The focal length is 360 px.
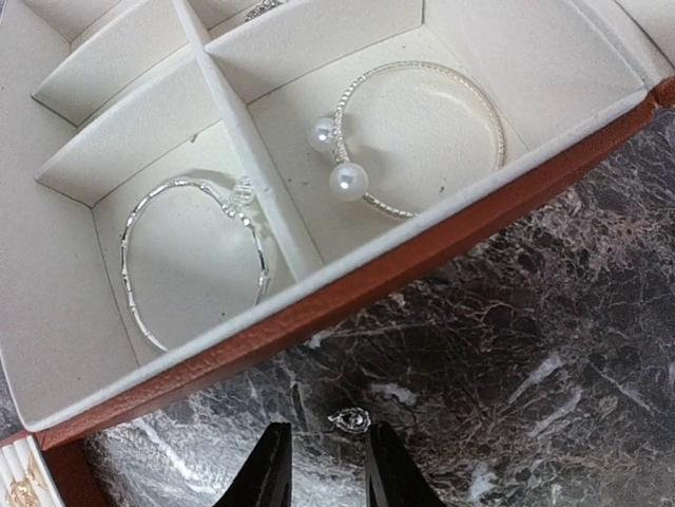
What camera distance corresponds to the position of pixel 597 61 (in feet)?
0.193

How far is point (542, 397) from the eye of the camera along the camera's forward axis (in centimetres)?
10.0

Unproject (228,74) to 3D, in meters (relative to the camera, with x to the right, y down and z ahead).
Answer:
(-0.033, -0.060, 0.108)

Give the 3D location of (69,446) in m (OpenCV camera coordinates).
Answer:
(-0.118, 0.087, 0.120)

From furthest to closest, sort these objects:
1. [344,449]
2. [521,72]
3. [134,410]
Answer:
[344,449] → [521,72] → [134,410]

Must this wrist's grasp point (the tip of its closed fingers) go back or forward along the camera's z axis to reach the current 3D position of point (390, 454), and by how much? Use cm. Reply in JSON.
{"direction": "back", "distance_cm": 1.9}

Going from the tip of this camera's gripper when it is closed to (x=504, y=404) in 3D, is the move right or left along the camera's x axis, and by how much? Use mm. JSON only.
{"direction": "right", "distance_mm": 58}

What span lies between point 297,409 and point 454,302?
6.2 centimetres

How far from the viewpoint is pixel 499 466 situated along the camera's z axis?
0.323 ft

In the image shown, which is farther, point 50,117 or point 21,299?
point 50,117

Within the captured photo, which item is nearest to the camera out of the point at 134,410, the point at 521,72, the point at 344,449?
the point at 134,410

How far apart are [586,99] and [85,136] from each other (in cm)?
15.2

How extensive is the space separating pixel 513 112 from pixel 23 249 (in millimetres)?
164

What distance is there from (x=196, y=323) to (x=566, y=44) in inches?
5.46

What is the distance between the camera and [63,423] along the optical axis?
0.065 metres

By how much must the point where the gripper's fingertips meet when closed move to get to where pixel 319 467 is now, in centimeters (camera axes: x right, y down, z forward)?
(-0.3, 2.1, 1.5)

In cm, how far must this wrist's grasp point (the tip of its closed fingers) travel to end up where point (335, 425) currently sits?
1.8

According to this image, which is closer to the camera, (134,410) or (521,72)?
(134,410)

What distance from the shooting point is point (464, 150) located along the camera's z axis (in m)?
0.110

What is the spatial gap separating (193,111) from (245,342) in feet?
0.311

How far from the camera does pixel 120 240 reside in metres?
0.127

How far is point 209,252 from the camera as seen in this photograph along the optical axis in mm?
120

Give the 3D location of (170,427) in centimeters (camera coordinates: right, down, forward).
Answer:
(-6.1, 6.7, 12.0)

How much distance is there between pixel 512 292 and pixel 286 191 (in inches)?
3.15

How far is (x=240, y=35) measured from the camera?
96 mm

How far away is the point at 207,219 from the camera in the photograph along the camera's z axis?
4.80 inches
